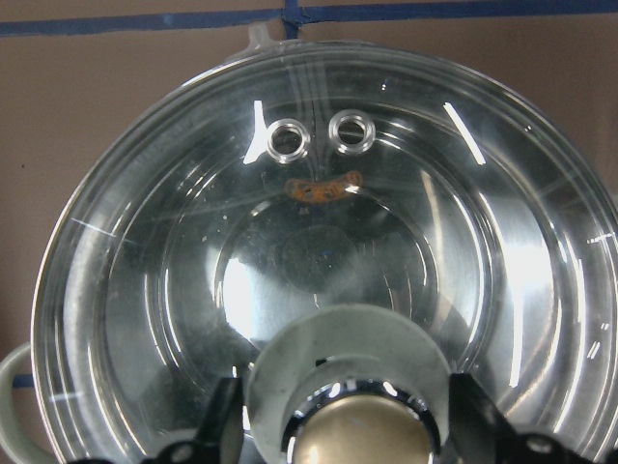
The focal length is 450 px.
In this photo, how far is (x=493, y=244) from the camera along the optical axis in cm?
26.5

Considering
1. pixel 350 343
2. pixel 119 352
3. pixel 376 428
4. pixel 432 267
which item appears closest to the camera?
pixel 376 428

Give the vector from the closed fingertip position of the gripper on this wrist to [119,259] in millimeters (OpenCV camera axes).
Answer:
(-90, -46, 24)

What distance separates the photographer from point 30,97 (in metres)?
0.288

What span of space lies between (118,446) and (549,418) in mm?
184

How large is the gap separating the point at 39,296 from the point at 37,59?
7.58 inches

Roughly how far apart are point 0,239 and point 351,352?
277 mm

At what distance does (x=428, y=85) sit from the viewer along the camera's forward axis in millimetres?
171

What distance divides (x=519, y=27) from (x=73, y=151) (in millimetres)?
300

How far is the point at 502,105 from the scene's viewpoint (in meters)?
0.168

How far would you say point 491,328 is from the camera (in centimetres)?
27.2

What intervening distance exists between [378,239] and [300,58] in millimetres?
141

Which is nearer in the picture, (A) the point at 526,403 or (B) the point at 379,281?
(A) the point at 526,403

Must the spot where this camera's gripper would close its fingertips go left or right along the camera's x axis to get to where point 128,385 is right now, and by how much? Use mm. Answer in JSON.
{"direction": "left", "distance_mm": 90}

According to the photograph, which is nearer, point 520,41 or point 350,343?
point 350,343

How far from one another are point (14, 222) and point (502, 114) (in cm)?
30.4

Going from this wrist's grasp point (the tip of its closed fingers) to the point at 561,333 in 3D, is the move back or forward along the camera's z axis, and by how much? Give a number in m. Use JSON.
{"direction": "forward", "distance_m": 0.033}

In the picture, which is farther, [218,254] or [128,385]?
[218,254]

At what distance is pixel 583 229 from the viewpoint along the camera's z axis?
17.7cm

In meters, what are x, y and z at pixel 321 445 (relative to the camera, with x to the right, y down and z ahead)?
(0.003, 0.058, 0.122)

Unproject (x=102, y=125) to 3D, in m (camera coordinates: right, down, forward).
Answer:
(-0.135, -0.069, 0.292)

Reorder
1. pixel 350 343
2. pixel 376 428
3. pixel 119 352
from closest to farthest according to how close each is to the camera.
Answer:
pixel 376 428 < pixel 350 343 < pixel 119 352

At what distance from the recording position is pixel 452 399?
0.142 metres

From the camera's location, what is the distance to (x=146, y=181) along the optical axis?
177 mm

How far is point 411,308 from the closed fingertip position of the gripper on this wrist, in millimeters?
138

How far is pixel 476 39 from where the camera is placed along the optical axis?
0.287 metres

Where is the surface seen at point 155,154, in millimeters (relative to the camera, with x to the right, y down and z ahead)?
(-60, -30, 173)
